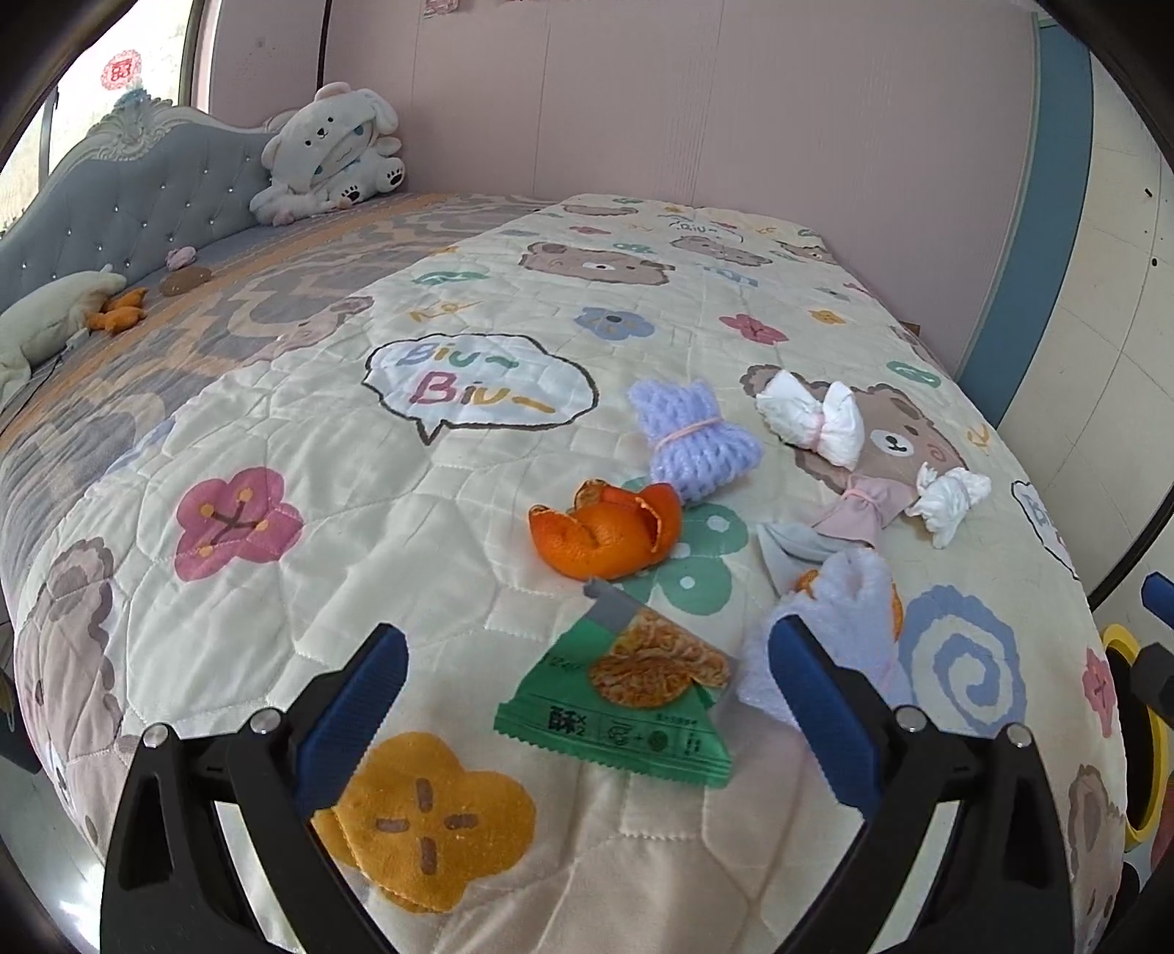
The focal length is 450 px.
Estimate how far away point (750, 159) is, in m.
1.136
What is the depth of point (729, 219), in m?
1.214
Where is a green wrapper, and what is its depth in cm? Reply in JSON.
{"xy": [556, 710], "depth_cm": 11.8}
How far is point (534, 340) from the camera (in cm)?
37.2
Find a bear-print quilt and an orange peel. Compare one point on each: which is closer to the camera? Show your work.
Bear-print quilt: at (344, 485), depth ~ 22.0 cm
Orange peel: at (617, 531), depth ~ 19.0 cm
Comparison: 19.0 < 22.0
Closer to the camera: orange peel
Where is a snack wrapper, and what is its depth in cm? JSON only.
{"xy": [621, 650], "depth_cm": 11.6}
